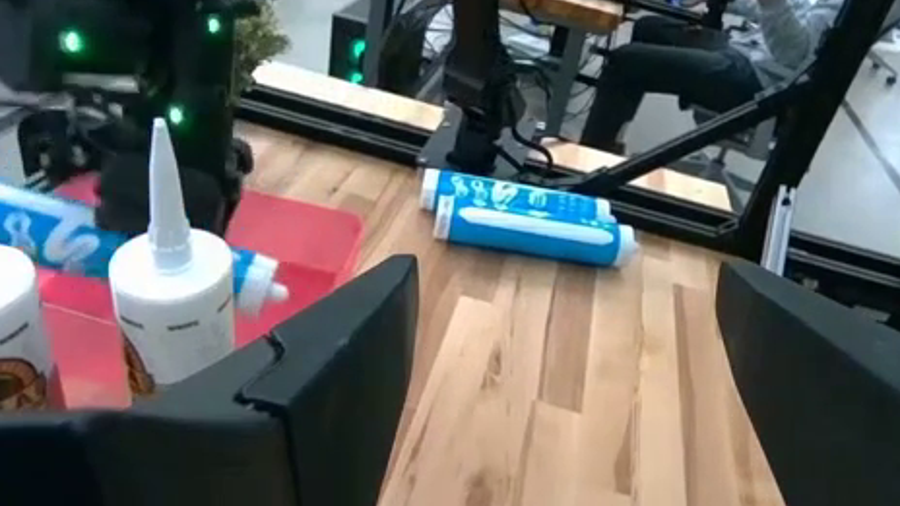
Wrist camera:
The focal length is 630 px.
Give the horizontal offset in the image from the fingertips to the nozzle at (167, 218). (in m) Maybe 0.160 m to the left.
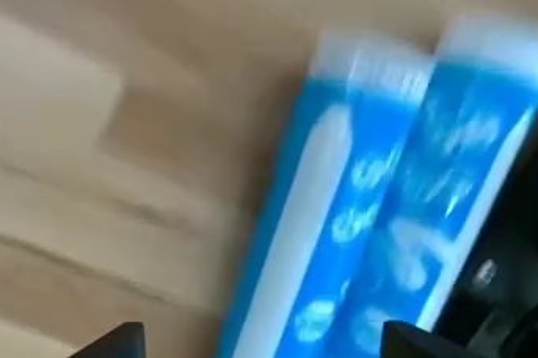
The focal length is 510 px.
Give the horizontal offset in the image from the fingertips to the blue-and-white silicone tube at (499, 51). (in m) Maybe 0.093 m to the right.
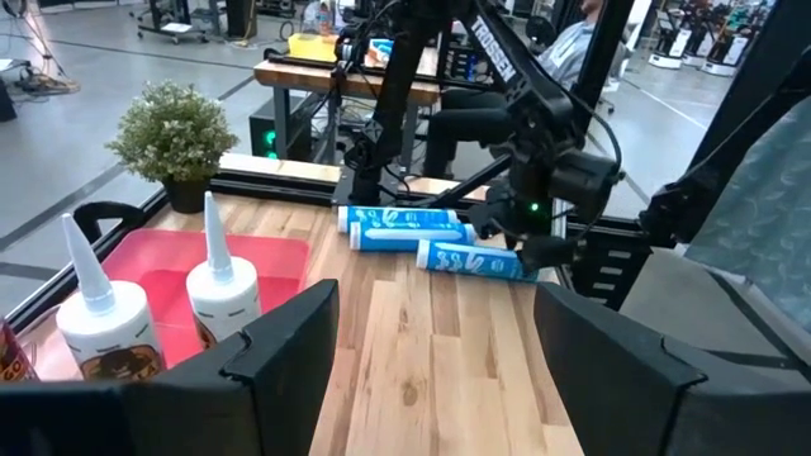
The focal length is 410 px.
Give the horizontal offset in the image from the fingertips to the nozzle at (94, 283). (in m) Maybe 0.205 m to the left.
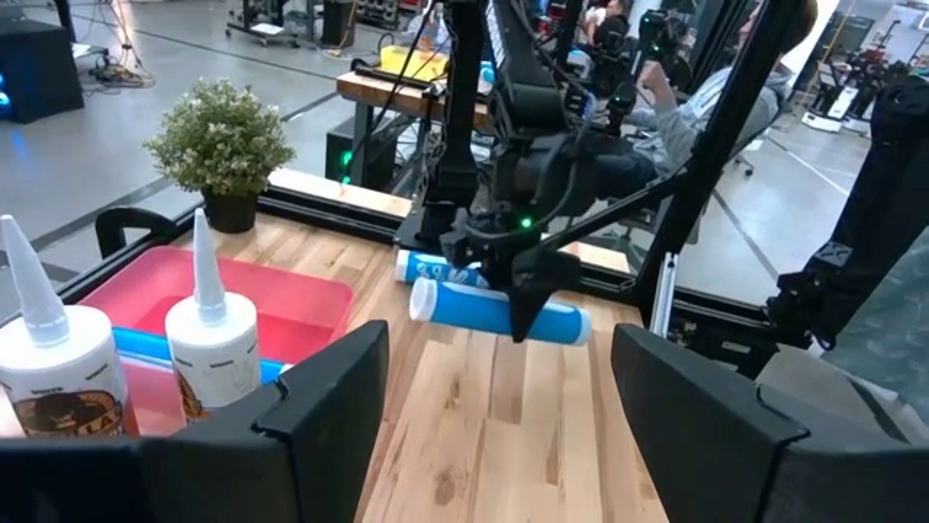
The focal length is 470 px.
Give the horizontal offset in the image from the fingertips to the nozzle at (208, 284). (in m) Maybe 0.156 m to the left.
